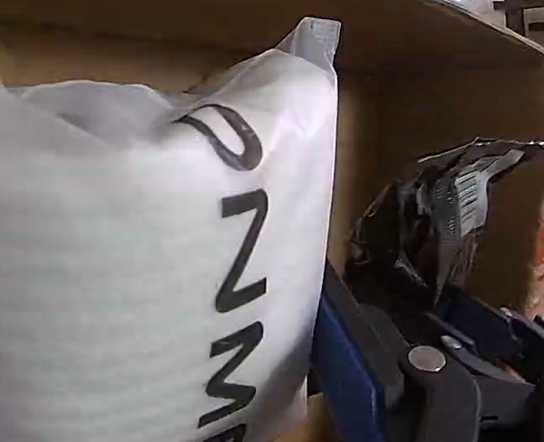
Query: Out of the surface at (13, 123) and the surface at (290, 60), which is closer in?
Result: surface at (13, 123)
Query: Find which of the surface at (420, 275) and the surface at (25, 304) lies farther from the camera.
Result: surface at (420, 275)
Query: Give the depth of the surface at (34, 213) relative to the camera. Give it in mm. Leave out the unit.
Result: 64
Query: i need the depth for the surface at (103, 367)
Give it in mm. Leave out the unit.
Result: 76
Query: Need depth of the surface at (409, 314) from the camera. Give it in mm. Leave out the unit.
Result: 166
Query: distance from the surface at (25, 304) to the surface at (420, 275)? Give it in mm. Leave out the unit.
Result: 126
